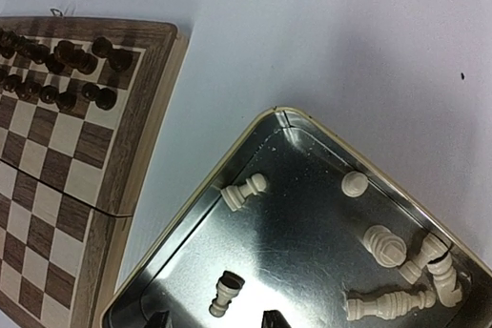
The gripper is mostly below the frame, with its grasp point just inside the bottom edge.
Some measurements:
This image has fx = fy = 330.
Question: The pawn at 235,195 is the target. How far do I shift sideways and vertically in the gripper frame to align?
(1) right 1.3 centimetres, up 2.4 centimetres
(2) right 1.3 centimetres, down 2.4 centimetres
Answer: 2

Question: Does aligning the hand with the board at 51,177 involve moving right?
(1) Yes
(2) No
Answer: 2

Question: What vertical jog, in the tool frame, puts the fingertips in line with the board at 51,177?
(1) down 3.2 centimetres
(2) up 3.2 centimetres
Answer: 1

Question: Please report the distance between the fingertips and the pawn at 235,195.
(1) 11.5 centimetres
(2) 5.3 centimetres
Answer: 1

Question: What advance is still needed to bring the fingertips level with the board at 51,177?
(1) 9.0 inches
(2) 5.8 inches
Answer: 2

